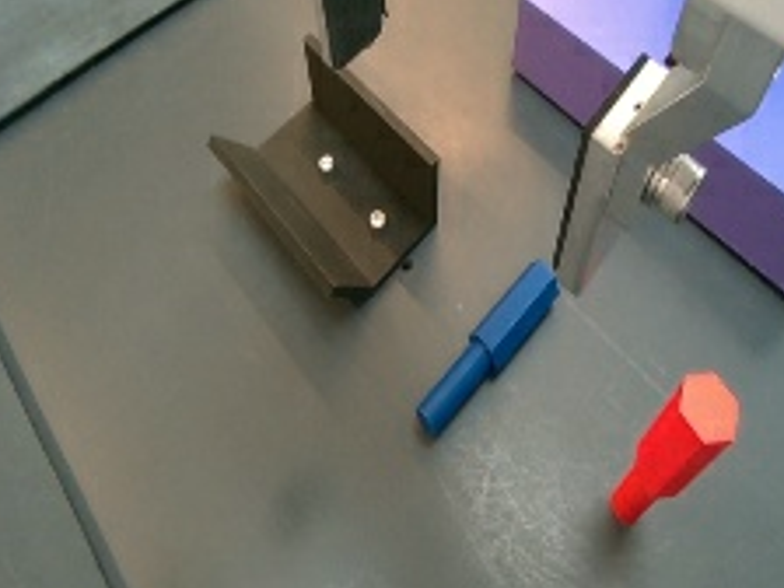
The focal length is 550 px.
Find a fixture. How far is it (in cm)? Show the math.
Position in the image: (337, 183)
Edge pixels: (284, 126), (408, 254)
Span in the image = √((408 − 284)² + (254 − 126)²) = 178 px
Actual span ≈ 12.0 cm
Distance from the camera = focal length × actual span ÷ span in the image = 550 × 12.0 ÷ 178 = 37.1 cm
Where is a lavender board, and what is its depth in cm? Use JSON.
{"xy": [589, 15], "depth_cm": 36.6}
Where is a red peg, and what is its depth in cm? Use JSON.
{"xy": [673, 453], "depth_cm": 21.2}
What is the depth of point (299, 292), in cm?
33.8
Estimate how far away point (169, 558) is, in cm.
27.2
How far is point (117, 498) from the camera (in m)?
0.285
